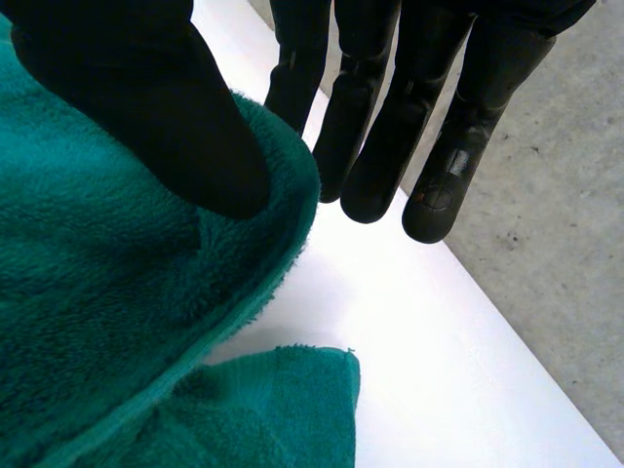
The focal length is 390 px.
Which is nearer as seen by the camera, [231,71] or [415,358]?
[415,358]

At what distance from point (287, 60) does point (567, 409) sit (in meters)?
0.542

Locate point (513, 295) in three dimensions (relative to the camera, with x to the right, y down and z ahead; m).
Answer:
(0.278, 0.088, 0.518)

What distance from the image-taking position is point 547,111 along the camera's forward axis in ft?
1.549

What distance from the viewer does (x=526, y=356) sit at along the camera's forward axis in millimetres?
493

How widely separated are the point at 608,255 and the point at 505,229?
11.6 centimetres

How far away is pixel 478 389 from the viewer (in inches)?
15.27

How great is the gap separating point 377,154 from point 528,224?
0.444 metres

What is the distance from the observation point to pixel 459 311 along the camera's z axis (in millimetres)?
458

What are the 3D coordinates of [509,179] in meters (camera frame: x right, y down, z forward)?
(0.266, -0.067, 0.505)

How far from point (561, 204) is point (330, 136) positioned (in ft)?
1.461

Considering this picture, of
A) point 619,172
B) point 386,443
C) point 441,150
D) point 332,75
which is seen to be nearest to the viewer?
point 441,150

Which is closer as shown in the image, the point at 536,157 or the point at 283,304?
the point at 283,304

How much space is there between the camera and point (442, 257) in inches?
20.40

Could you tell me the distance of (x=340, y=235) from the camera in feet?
1.291

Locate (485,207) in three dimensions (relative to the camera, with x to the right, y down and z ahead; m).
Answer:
(0.243, -0.032, 0.527)

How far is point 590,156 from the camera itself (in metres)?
0.453

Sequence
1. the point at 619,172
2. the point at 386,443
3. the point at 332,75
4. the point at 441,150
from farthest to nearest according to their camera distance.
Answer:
the point at 332,75 → the point at 619,172 → the point at 386,443 → the point at 441,150

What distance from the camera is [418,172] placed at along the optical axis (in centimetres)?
57.3

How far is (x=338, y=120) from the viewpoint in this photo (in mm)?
150

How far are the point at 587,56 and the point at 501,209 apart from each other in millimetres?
200

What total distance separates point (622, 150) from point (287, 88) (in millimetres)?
466
